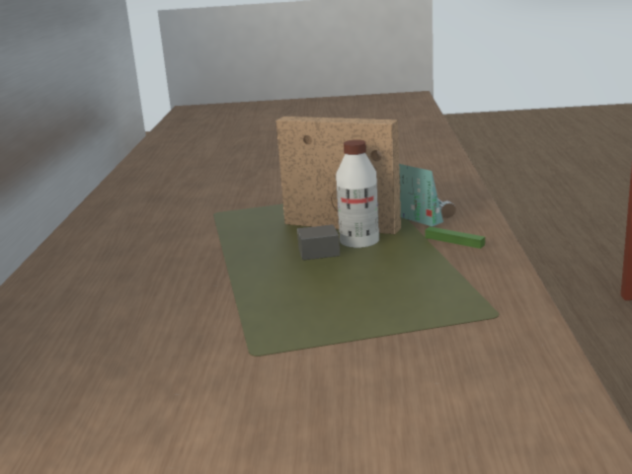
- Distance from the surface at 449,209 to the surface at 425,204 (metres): 0.049
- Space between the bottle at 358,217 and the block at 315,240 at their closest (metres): 0.010
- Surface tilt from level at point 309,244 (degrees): 90
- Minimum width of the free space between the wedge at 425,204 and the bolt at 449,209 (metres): 0.010
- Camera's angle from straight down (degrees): 69
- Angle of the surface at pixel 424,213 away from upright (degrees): 0
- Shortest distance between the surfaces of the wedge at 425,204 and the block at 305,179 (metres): 0.033
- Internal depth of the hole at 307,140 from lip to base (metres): 0.007
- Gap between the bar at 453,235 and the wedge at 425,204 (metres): 0.033
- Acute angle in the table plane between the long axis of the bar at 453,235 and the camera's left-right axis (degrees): 37
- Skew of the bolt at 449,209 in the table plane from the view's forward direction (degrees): 12
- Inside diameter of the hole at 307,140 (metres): 0.014
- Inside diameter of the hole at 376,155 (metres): 0.016
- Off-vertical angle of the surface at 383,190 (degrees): 0
